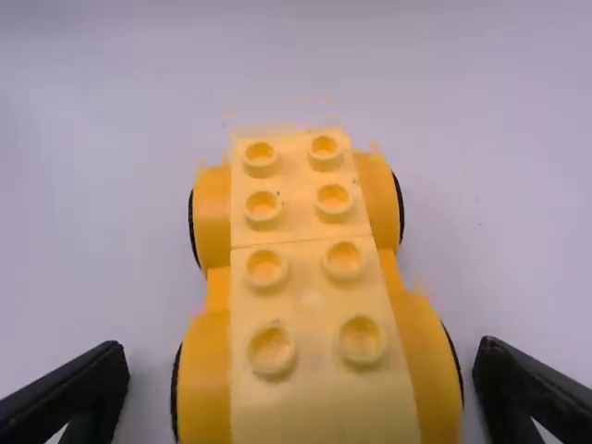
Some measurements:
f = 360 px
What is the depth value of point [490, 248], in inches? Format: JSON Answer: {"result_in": 4.8}
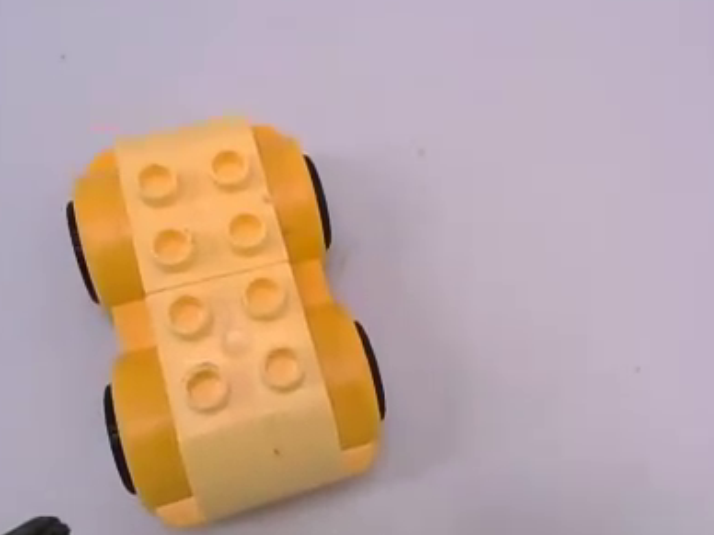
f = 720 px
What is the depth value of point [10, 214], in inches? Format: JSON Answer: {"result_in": 8.0}
